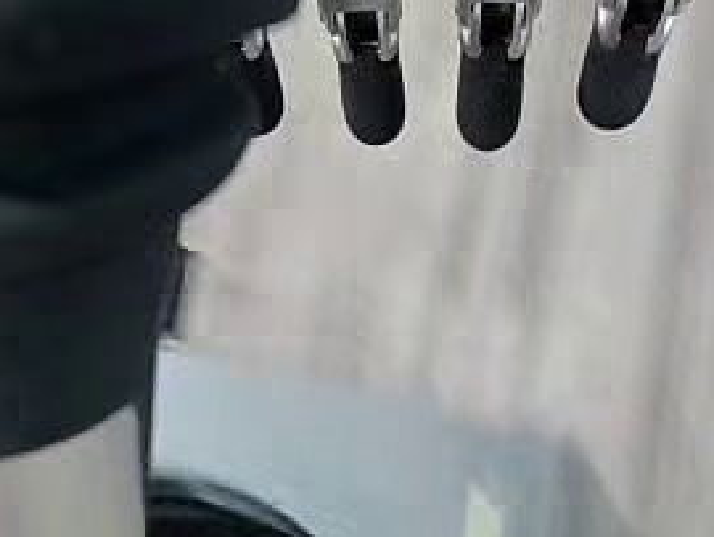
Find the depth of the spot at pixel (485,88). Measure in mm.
I'd estimate 194 mm.

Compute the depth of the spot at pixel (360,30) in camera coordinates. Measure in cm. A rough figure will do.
It's roughly 18 cm from the lens.

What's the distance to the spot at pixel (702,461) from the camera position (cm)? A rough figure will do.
The camera is 62 cm from the spot at pixel (702,461).

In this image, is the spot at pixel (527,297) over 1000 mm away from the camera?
No.

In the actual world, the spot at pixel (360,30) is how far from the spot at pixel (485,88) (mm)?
Estimated: 33 mm.

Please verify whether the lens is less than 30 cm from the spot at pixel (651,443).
No.

